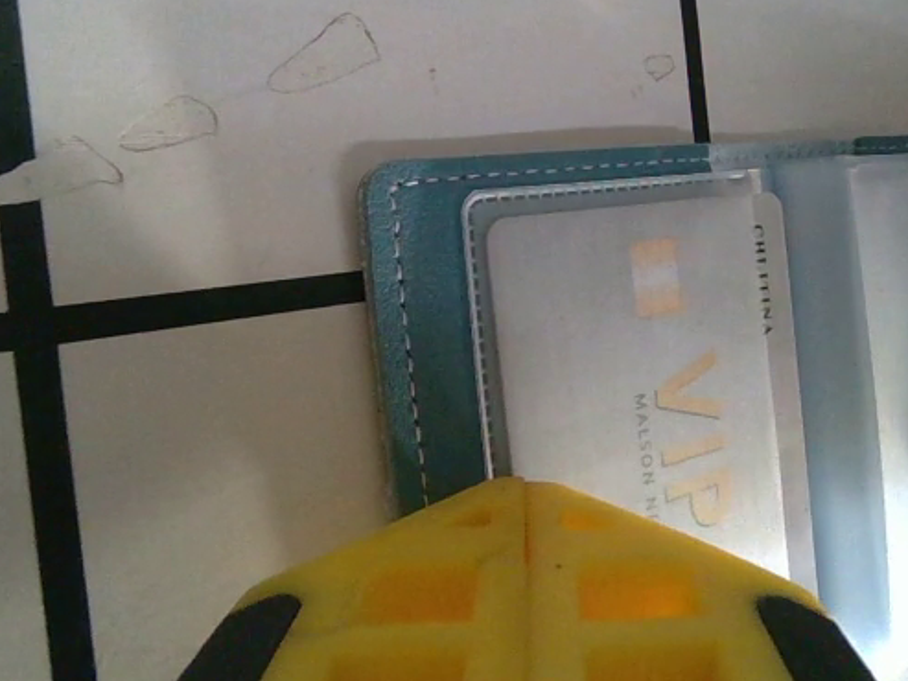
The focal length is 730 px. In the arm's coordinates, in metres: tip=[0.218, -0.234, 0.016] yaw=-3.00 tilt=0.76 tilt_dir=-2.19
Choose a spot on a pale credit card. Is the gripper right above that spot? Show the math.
Pale credit card: pixel (649, 361)
Spot straight below the gripper: (483, 504)
Gap right in the picture ≈ 0.022 m
Gap up in the picture ≈ 0.019 m
Picture right, in the arm's axes = (cos(yaw), sin(yaw)) = (cos(-3.00), sin(-3.00)) = (-0.990, -0.141)
Picture up, in the arm's axes = (-sin(yaw), cos(yaw)) = (0.141, -0.990)
Move = gap right · picture right + gap up · picture up = 0.022 · (-0.990, -0.141) + 0.019 · (0.141, -0.990) = (-0.019, -0.022) m
Target = tip + move = (0.218, -0.234) + (-0.019, -0.022) = (0.199, -0.256) m
Length of the move = √((-0.019)² + (-0.022)²) = 0.029 m
Lined up (within 0.02 m)? 0.029 ≥ 0.02, so no
